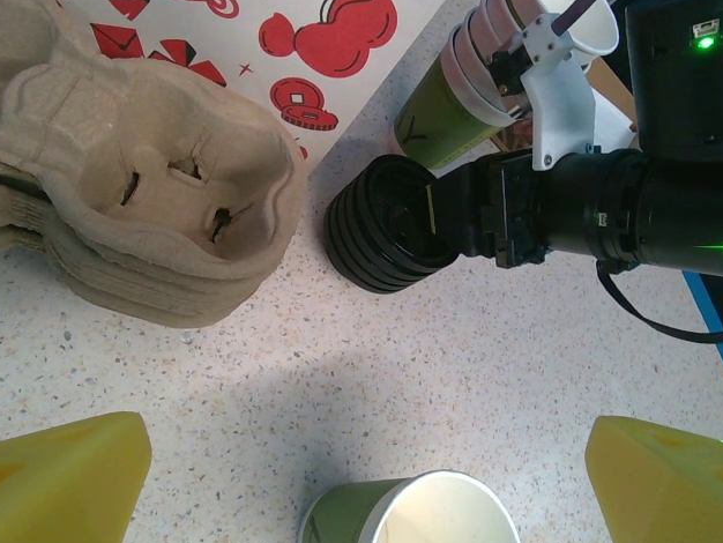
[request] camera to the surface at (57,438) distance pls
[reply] Approx. 0.077 meters.
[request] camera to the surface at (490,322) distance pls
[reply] Approx. 0.407 meters.
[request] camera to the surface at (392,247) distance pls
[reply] Approx. 0.289 meters.
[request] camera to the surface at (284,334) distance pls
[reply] Approx. 0.310 meters.
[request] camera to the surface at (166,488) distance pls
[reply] Approx. 0.248 meters.
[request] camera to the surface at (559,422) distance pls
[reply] Approx. 0.408 meters.
